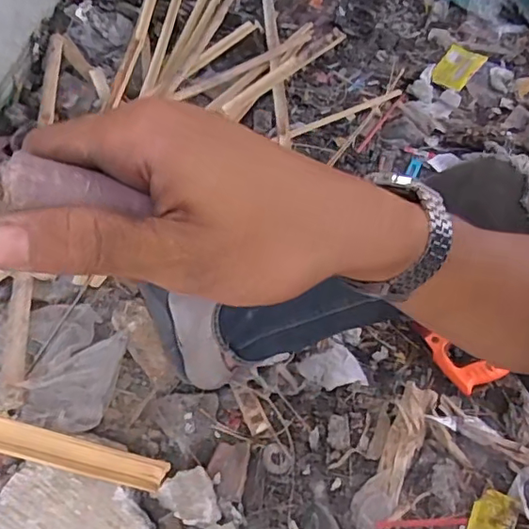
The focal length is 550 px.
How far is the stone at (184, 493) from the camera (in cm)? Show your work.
Endpoints: (180, 471), (202, 528)
Physical span ≈ 8.4 cm
Span in the image = sqrt((202 - 180)^2 + (528 - 471)^2) = 61 px
Depth = focal length * physical span / span in the image = 550 * 8.4 / 61 = 75.7 cm
